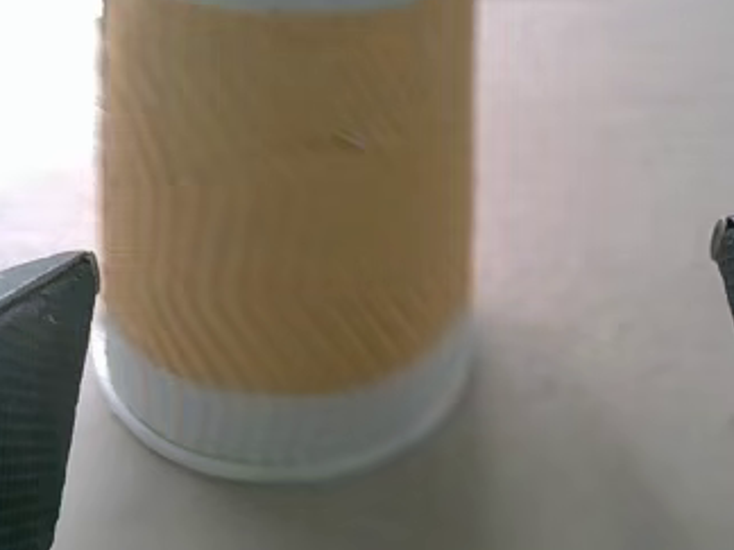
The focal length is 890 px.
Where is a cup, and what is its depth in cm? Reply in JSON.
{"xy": [282, 155], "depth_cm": 12.3}
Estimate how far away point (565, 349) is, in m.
0.18
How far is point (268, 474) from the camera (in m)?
0.15
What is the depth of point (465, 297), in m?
0.17
